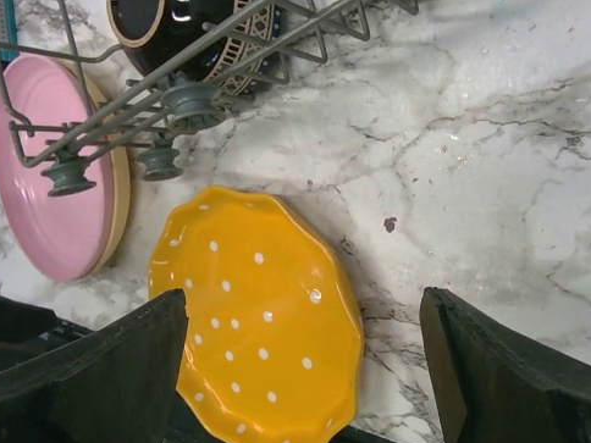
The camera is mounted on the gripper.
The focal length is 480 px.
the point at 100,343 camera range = 102 mm
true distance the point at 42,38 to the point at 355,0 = 380 mm
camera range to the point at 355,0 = 217 mm
